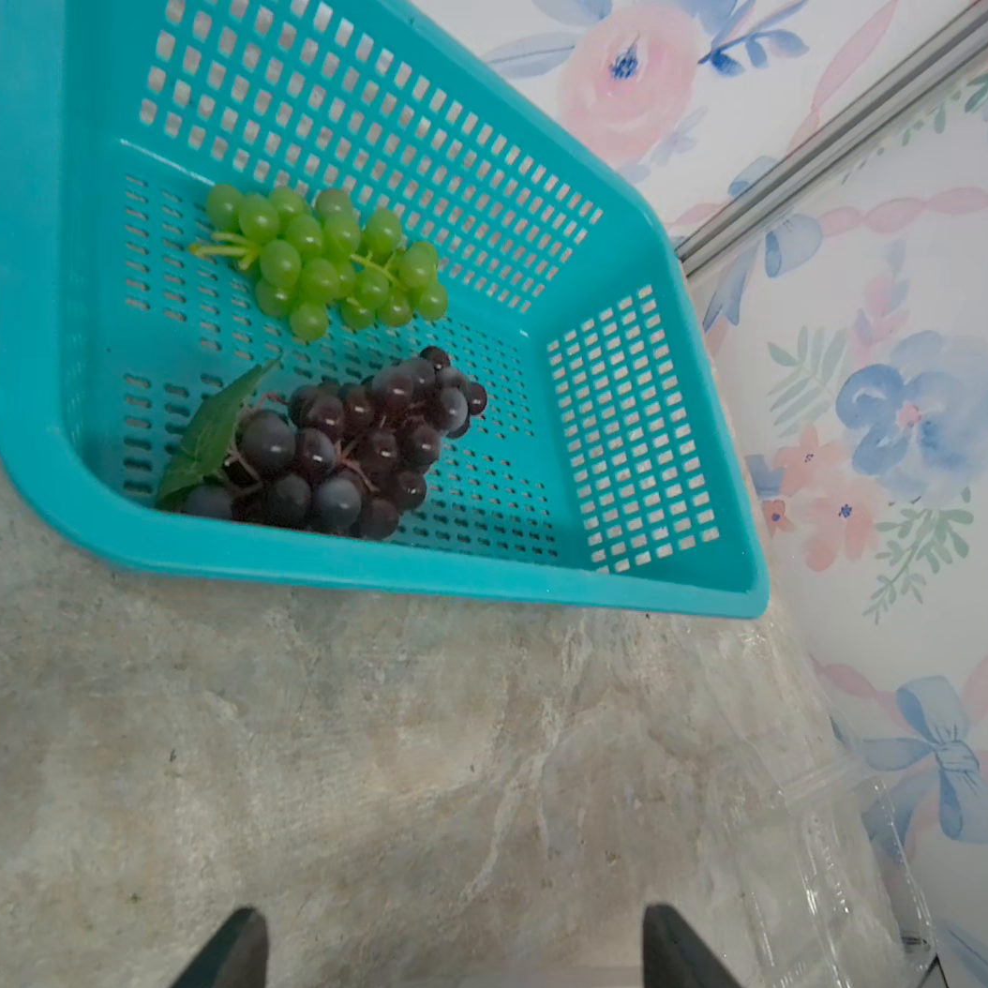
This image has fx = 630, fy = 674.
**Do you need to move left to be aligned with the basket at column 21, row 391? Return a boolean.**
True

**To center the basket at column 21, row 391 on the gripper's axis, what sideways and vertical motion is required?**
91 mm left / 61 mm up.

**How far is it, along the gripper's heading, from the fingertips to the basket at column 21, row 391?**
71 mm.

